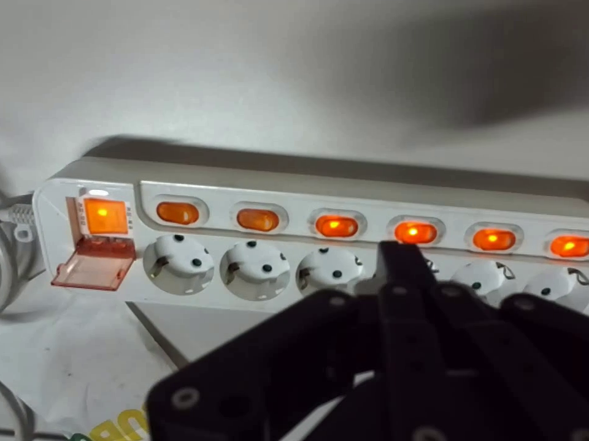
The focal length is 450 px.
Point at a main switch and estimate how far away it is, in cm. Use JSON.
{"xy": [106, 215], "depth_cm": 24.0}
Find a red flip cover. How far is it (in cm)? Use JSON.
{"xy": [94, 269], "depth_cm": 23.6}
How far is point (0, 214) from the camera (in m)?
0.265
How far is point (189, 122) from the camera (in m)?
0.251
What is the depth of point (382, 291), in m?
0.128
